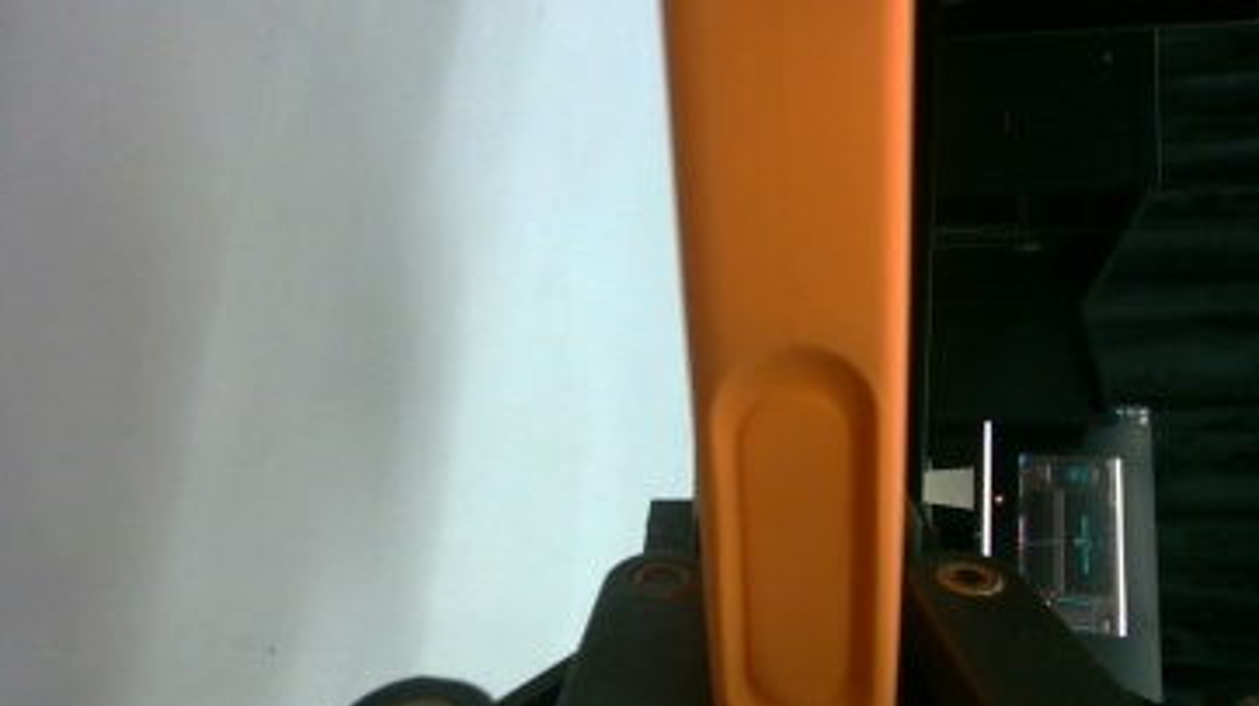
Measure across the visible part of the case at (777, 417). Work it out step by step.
Real span ≈ 1.3 cm
Opposite edges: (697, 417), (905, 417)
Span in the image = 905 - 697 = 208 px
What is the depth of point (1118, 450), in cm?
162.1
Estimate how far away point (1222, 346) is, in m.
1.926
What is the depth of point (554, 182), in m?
0.228
